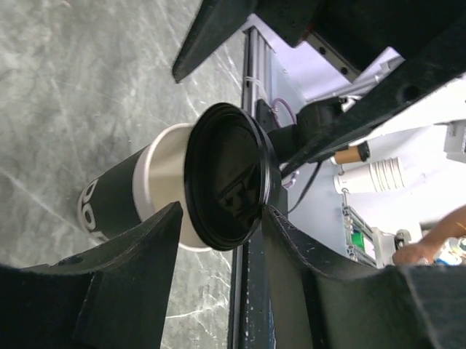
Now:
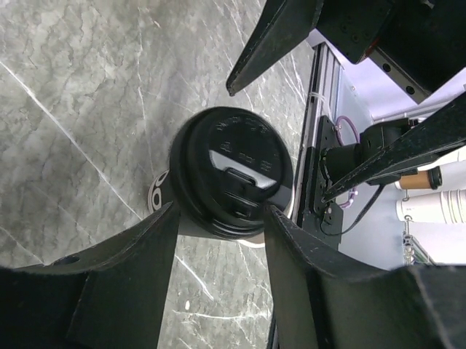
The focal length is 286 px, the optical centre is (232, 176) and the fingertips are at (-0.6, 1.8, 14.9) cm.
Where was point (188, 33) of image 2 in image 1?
[106, 15]
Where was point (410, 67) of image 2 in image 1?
[343, 49]
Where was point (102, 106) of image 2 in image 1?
[6, 101]
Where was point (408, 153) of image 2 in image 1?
[350, 126]
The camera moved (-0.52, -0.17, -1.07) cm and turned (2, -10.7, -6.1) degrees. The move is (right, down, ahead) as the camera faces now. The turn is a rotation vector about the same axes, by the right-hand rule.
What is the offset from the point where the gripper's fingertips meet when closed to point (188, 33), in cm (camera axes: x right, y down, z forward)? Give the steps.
Match in image 1: (106, 15)
Lens distortion: small
Corrected for the turn = (106, 15) rotated by (-2, 10.7, 6.1) degrees = (183, 27)
Disparity in y = 27 - 33 = -6 px, too small to triangulate
Depth: about 33.3 cm
Right of the camera: about -5.1 cm
Down from the camera: about -16.8 cm
Offset = (right, down, depth) - fingertips = (-5.1, -16.8, 33.3) - (-0.6, 1.8, 14.9) = (-4.5, -18.6, 18.4) cm
Would the fingertips close on that exact spot? no
